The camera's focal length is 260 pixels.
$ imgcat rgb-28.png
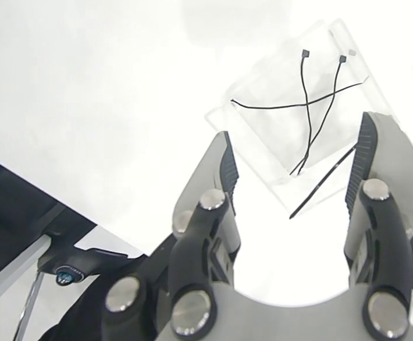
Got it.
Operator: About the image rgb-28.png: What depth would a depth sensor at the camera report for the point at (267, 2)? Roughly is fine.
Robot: 145 mm
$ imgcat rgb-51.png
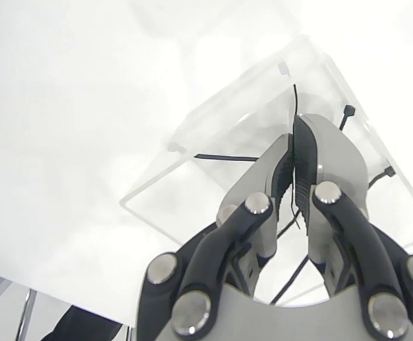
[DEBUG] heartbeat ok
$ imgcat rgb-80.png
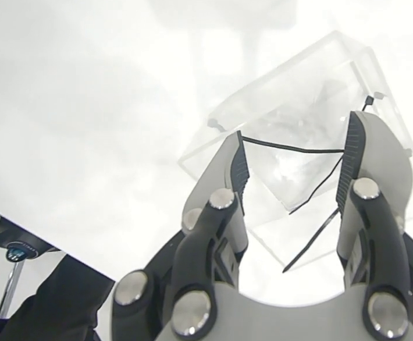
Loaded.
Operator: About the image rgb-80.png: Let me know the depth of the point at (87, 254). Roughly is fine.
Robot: 254 mm
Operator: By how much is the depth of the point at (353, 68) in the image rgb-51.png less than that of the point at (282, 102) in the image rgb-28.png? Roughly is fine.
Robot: 79 mm
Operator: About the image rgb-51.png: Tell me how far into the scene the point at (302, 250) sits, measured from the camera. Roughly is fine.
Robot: 176 mm
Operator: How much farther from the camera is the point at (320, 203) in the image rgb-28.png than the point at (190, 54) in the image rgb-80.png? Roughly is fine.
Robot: 79 mm
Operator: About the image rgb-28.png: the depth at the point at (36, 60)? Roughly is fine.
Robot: 212 mm
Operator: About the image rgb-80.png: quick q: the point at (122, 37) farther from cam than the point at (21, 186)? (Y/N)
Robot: N
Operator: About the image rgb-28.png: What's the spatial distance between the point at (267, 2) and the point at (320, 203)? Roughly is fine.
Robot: 163 mm
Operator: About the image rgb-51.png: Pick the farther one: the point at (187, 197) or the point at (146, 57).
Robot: the point at (187, 197)
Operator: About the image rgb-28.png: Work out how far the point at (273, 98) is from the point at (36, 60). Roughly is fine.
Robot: 160 mm
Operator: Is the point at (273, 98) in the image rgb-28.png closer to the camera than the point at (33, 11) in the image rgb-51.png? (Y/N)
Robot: N
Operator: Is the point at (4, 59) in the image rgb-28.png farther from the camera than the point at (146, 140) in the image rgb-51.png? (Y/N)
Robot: Y
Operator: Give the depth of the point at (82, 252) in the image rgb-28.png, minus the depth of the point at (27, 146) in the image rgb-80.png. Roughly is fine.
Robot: 616 mm
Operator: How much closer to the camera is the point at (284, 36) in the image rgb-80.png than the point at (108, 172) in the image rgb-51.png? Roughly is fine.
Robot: 52 mm
